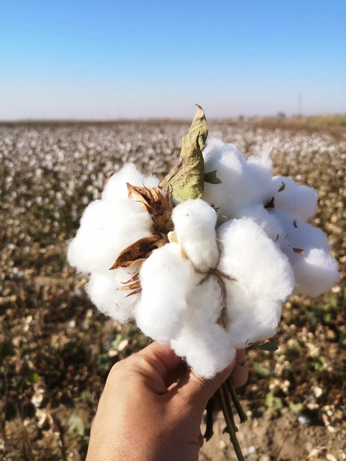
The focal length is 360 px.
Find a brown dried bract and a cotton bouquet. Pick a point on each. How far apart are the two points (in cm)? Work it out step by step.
Brown dried bract: at (154, 206), depth ≈ 25.9 cm
Cotton bouquet: at (203, 252), depth ≈ 24.1 cm
Gap in the image plane ≈ 4.6 cm
Depth gap = 25.9 - 24.1 = 1.8 cm
Total distance = √(gap in the image plane² + depth gap²) = √(4.6² + 1.8²) = 4.9 cm
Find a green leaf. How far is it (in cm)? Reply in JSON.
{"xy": [189, 162], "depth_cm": 24.6}
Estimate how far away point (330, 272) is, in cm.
27.4
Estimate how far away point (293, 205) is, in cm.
31.4
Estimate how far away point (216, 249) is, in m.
0.245
